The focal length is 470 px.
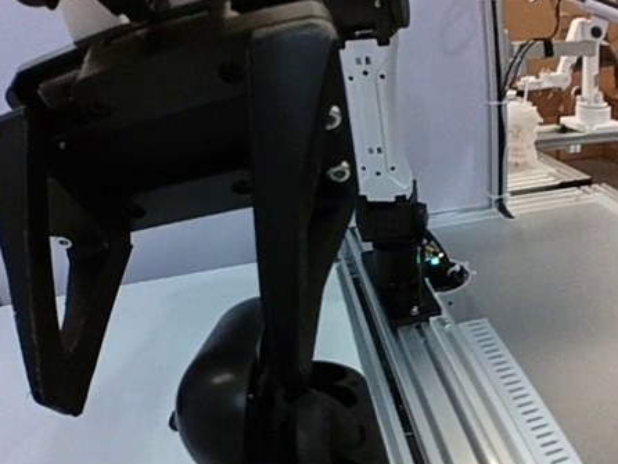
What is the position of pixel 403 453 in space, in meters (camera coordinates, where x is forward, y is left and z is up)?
(0.388, -0.086, -0.201)

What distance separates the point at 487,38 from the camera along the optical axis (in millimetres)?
725

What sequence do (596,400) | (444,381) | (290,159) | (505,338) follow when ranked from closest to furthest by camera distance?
1. (290,159)
2. (596,400)
3. (444,381)
4. (505,338)

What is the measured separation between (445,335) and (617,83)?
4.028m

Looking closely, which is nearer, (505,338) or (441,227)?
(505,338)

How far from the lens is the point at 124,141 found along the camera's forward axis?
0.137 metres

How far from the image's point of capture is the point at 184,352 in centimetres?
58.2

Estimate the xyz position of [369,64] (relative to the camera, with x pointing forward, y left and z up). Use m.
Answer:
(0.466, -0.062, 0.175)

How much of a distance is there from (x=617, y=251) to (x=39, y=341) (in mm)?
766

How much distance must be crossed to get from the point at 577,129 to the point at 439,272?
880 millimetres

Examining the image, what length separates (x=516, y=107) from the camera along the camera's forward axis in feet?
3.215

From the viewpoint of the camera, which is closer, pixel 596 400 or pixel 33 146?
pixel 33 146

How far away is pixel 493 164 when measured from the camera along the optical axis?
813 mm

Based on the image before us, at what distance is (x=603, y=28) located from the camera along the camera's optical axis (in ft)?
2.315

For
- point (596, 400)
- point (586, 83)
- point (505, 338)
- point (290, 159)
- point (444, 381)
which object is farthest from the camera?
point (586, 83)

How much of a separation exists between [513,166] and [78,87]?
3.540 ft

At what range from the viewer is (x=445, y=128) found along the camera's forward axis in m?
0.790

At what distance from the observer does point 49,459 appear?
1.383 feet

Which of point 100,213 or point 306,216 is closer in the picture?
point 306,216

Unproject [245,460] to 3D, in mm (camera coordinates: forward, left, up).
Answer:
(73, 11, -39)

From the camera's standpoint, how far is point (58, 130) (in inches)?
5.02

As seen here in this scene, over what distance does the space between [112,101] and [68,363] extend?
69 millimetres

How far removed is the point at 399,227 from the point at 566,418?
29.5 cm
